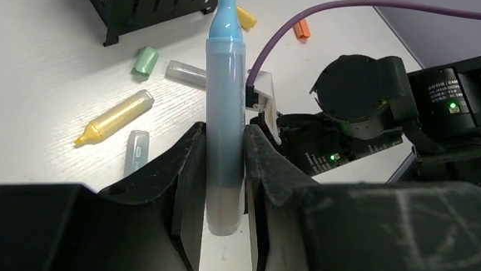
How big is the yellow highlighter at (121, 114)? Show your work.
Physical span ~ 10.1 cm
Endpoints: (75, 144), (151, 96)
Apparent span = sqrt((151 - 75)**2 + (144 - 96)**2) = 90 px
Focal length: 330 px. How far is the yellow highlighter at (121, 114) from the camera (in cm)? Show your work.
Depth = focal length * physical span / apparent span = 330 * 10.1 / 90 = 37.0 cm
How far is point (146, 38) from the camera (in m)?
0.453
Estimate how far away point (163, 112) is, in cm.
41.6
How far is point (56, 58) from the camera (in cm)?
38.8
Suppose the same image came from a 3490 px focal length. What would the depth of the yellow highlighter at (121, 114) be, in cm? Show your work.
Depth = focal length * physical span / apparent span = 3490 * 10.1 / 90 = 391.7 cm
